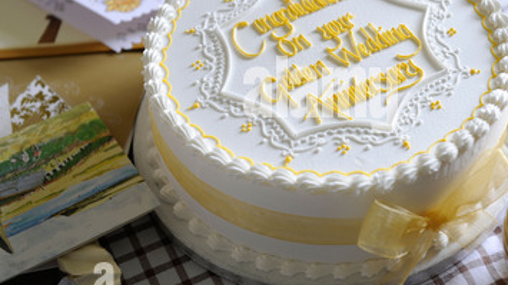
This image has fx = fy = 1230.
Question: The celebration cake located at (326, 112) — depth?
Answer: 82.6 centimeters

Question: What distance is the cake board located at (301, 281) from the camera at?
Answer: 83.6 centimeters

